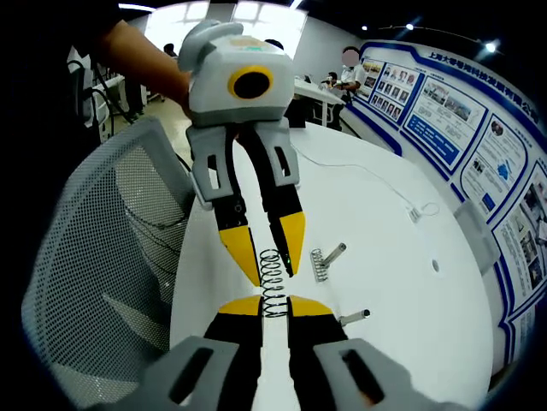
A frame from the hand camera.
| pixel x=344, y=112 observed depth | 383 cm |
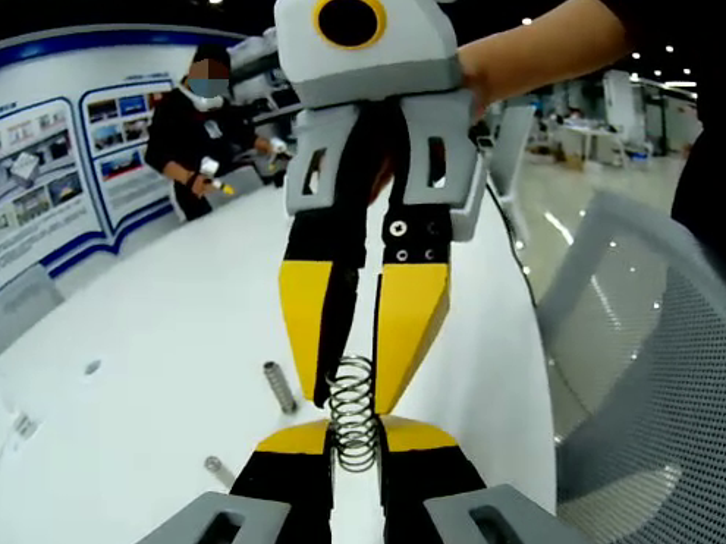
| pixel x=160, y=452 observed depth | 22 cm |
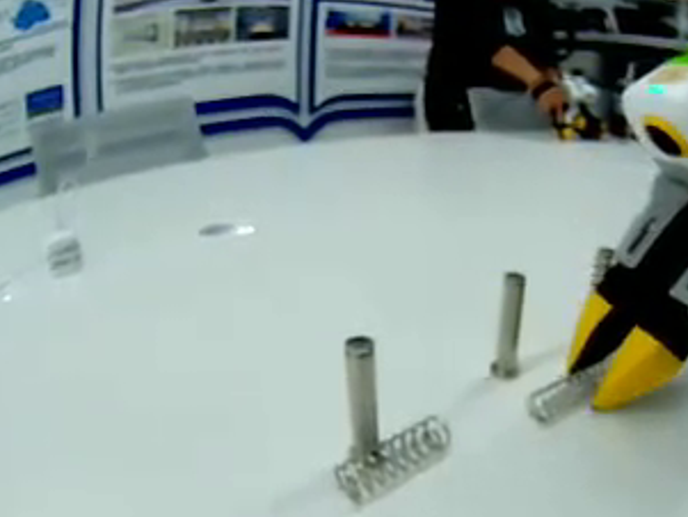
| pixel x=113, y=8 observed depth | 172 cm |
